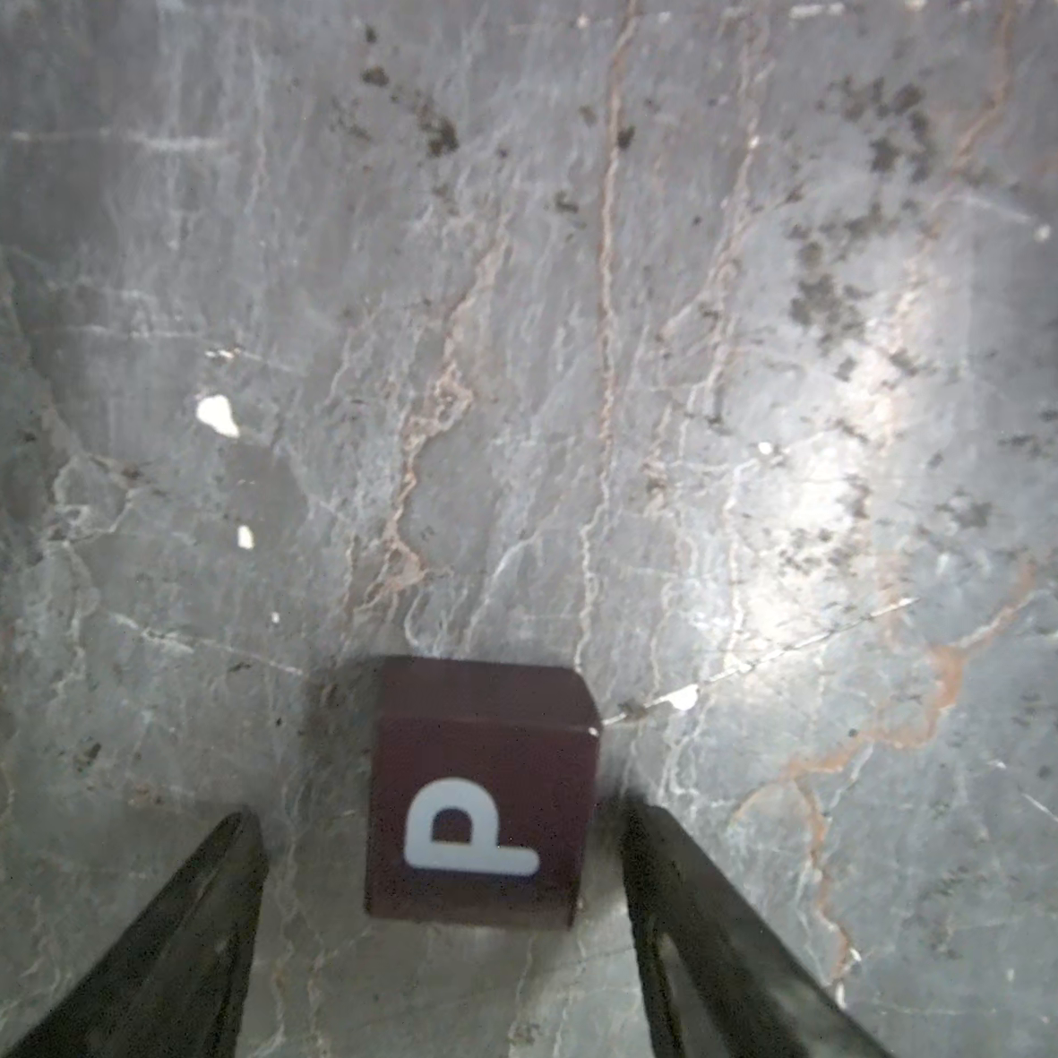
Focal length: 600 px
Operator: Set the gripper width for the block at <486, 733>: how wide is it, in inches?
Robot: around 1.1 in
